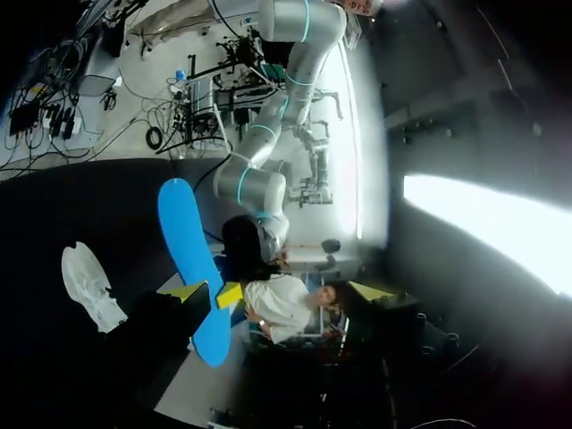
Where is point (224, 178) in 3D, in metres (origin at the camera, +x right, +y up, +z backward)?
(-0.131, 0.091, -0.429)

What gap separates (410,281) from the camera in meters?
3.108

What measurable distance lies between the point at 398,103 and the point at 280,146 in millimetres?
3086

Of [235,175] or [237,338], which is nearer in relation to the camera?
[235,175]

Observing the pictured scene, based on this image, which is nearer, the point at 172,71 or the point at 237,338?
the point at 172,71

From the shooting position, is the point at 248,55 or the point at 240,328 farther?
the point at 240,328

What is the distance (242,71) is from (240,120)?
2.075 meters

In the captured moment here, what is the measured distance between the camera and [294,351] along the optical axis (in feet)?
9.539

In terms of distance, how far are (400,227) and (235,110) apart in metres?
4.148

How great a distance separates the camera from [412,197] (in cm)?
191.4

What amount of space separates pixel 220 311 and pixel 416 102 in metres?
3.329

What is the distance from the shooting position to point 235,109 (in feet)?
6.899

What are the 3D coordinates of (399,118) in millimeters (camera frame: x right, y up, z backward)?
(2229, 1842, -2667)

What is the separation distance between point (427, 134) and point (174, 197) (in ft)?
11.762

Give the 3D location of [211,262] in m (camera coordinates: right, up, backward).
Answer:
(-0.084, -0.056, -0.217)

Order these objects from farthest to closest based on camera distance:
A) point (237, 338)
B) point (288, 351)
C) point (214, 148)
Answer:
point (288, 351) → point (237, 338) → point (214, 148)

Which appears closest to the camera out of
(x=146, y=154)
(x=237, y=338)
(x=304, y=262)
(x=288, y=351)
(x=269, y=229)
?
(x=269, y=229)

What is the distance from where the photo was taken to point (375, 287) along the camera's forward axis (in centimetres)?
420.4

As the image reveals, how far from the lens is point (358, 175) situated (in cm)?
446.2

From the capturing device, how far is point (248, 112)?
84.07 inches

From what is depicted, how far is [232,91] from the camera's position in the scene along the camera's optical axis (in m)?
1.635

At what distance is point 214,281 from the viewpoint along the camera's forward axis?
0.218 metres

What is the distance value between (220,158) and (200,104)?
1.193 meters
